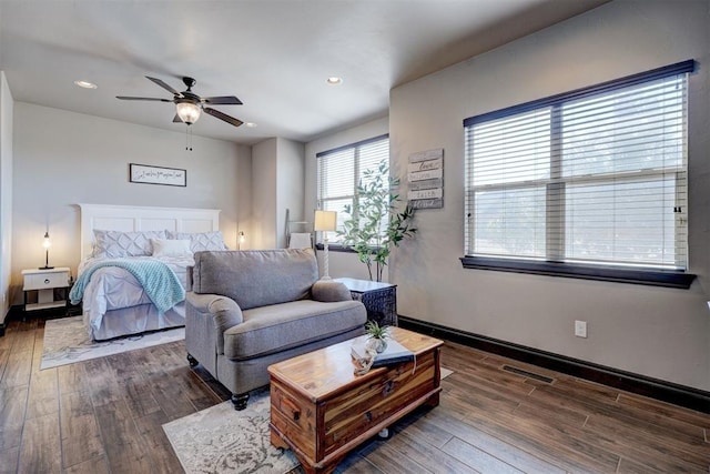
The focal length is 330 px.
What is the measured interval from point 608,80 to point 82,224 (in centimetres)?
612

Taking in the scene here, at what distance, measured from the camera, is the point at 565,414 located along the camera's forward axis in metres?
2.01

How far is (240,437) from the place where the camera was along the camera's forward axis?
5.80ft

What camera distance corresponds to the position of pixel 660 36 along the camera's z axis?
7.07ft

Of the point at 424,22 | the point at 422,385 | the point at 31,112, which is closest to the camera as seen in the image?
the point at 422,385

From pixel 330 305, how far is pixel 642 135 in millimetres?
2481

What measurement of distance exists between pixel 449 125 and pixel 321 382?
271 centimetres

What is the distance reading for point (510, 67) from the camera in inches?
112

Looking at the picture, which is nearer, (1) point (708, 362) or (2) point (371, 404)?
(2) point (371, 404)

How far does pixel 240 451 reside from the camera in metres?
1.66

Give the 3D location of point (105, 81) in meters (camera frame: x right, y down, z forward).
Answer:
(-2.70, -1.68, 3.60)

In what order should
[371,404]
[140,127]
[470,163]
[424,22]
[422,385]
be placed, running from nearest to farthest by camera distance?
[371,404]
[422,385]
[424,22]
[470,163]
[140,127]

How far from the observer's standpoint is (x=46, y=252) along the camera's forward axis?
446 centimetres

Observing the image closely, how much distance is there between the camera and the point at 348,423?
155 cm

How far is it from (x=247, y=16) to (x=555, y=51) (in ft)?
7.82

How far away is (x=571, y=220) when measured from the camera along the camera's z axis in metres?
2.56

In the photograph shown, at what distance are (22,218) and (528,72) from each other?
6.07m

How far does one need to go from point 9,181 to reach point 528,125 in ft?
18.7

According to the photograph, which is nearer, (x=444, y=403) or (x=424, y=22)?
(x=444, y=403)

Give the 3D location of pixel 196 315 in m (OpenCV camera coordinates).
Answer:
(-1.17, 0.58, 2.46)

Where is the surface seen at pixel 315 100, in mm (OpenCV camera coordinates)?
(-488, -1690, 4113)

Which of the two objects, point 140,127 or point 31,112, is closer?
point 31,112

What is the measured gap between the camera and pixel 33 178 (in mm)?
4383
